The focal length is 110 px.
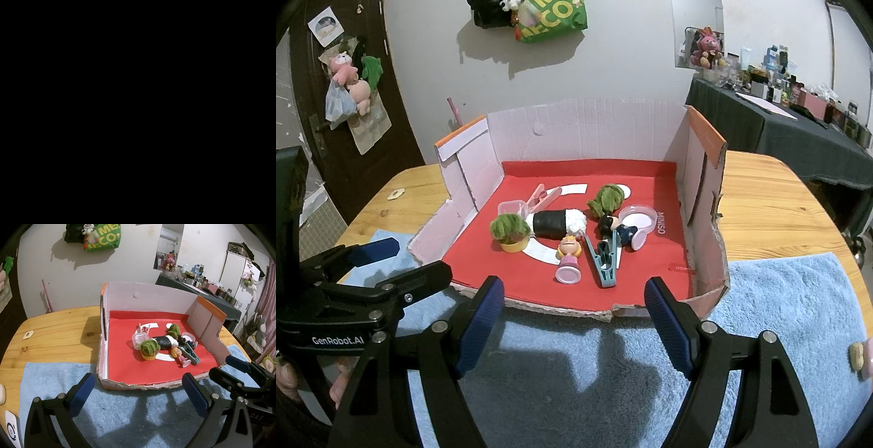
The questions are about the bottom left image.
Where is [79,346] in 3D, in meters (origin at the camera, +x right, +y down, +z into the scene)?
(-0.133, 0.007, 0.215)

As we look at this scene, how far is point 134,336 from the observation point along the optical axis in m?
0.218

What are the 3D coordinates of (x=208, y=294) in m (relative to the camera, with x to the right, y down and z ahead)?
(0.755, -0.527, 0.849)

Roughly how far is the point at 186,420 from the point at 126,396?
0.366 ft

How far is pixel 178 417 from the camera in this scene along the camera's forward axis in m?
0.132

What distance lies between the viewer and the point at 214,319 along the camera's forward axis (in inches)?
8.84

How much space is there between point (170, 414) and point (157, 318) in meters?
0.262

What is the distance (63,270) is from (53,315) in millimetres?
920

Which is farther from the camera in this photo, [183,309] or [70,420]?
[183,309]

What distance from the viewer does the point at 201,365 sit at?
203 millimetres

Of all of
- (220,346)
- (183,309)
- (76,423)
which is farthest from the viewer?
(183,309)

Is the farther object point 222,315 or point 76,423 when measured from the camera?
point 222,315

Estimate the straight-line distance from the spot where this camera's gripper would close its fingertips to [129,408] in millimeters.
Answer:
66

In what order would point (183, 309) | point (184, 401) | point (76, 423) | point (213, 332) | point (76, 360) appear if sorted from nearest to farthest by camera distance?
point (76, 423) < point (184, 401) < point (76, 360) < point (213, 332) < point (183, 309)

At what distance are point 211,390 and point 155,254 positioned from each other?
1.302 metres

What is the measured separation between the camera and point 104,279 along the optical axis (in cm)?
95.4

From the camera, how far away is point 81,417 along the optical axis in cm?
11.1

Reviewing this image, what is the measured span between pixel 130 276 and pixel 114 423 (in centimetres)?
125.2

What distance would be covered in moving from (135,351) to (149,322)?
121mm

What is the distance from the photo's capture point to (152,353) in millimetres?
184

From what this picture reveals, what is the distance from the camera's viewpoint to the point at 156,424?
124mm

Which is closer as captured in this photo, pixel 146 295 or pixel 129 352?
pixel 129 352

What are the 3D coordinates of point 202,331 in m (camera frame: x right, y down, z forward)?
(0.194, -0.034, 0.279)

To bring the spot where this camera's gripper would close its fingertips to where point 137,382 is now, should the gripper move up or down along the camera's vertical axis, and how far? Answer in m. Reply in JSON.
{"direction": "down", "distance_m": 0.030}

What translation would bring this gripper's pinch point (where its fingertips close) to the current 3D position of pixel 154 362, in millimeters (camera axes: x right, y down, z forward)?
(32, 3, 70)

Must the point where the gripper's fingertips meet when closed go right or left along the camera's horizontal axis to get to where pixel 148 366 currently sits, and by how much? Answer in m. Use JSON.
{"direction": "right", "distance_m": 0.020}

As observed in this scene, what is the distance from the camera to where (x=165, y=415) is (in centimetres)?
13.5
